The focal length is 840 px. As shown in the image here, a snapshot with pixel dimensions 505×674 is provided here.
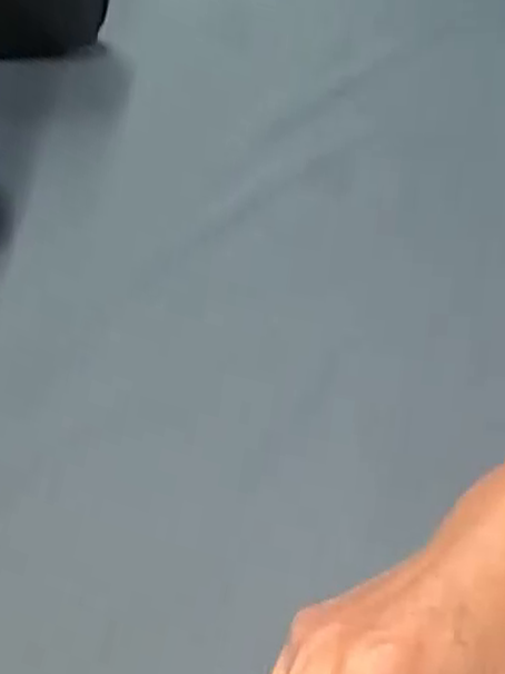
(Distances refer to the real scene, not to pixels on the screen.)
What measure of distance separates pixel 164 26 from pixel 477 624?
0.85 metres

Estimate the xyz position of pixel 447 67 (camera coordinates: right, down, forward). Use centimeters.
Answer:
(17.7, -24.6, 81.5)

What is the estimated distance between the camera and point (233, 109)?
3.360 ft

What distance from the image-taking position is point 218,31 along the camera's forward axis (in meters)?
0.92

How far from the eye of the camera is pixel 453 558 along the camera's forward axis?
25.9cm

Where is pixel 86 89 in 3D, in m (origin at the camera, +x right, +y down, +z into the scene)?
(-0.147, -0.216, 0.740)

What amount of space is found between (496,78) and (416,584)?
0.67m

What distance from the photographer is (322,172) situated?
2.048 feet

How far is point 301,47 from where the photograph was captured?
2.899 feet

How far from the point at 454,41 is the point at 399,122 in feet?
0.32

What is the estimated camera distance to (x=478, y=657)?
229mm

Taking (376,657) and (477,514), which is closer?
(376,657)

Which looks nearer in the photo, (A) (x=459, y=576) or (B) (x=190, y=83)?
(A) (x=459, y=576)

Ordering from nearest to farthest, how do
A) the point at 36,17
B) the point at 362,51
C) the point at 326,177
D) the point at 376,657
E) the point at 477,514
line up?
the point at 376,657 < the point at 477,514 < the point at 326,177 < the point at 36,17 < the point at 362,51

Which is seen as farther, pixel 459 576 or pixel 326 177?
pixel 326 177

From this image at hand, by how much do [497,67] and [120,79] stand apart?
344 mm

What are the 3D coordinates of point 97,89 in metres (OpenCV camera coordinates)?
(-0.140, -0.220, 0.755)

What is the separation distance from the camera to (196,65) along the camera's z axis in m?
0.98

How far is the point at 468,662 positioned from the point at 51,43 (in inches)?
28.79

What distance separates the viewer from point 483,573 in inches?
9.88

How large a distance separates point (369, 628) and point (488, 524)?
0.06 meters

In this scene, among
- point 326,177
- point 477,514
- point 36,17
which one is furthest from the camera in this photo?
point 36,17

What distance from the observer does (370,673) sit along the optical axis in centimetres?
22.2
